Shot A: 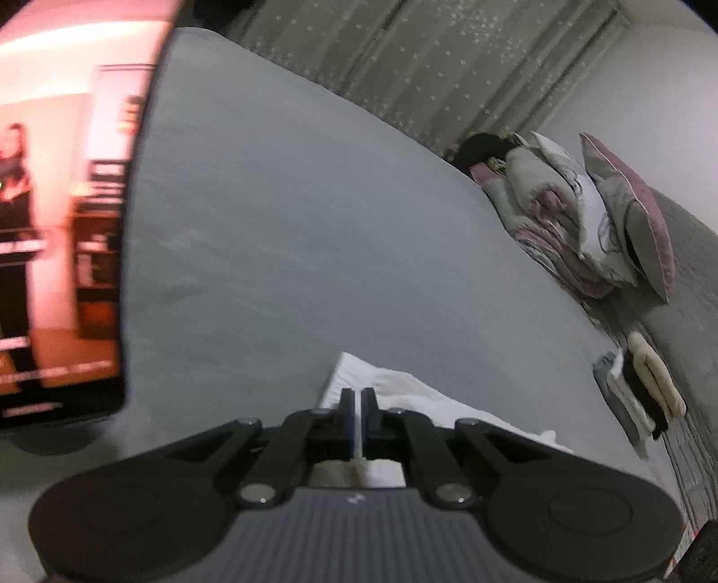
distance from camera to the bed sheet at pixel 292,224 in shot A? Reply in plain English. Maybe 29 centimetres.
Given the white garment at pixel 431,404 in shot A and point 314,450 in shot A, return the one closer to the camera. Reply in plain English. Point 314,450 in shot A.
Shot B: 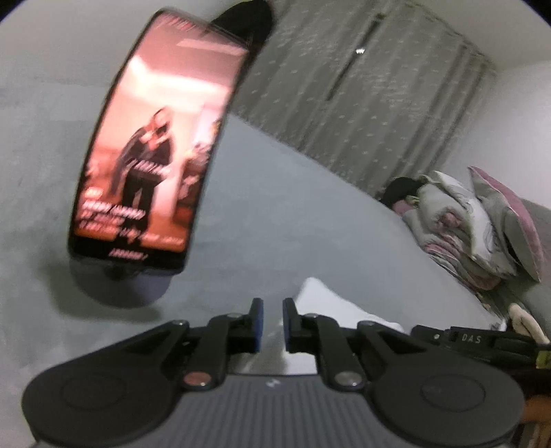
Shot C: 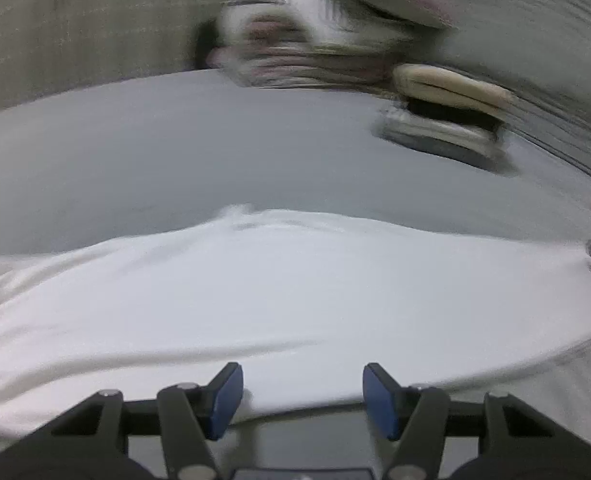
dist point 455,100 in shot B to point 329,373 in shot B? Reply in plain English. It comes to 297 centimetres.
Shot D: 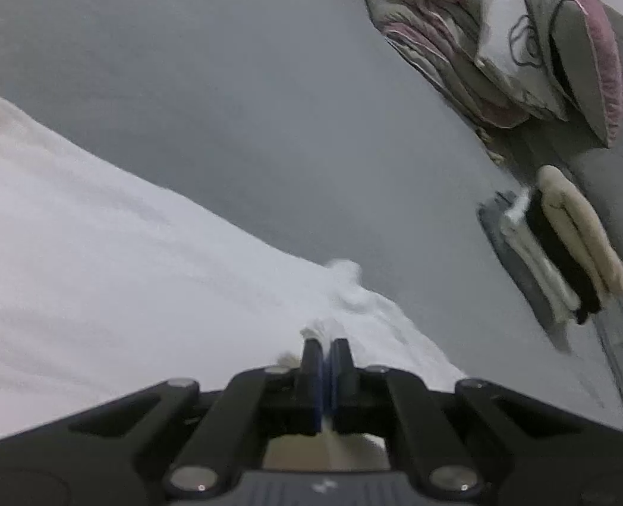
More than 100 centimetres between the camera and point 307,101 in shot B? Yes
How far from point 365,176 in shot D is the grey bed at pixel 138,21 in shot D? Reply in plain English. Roughly 22 centimetres.
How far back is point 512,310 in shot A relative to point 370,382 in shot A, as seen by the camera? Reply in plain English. Roughly 27 centimetres.
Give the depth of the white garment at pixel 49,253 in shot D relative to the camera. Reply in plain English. The camera is 12 centimetres from the white garment at pixel 49,253 in shot D.
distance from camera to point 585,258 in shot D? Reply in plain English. The depth is 52 centimetres.
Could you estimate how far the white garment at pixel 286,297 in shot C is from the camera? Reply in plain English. Roughly 22 centimetres from the viewpoint.
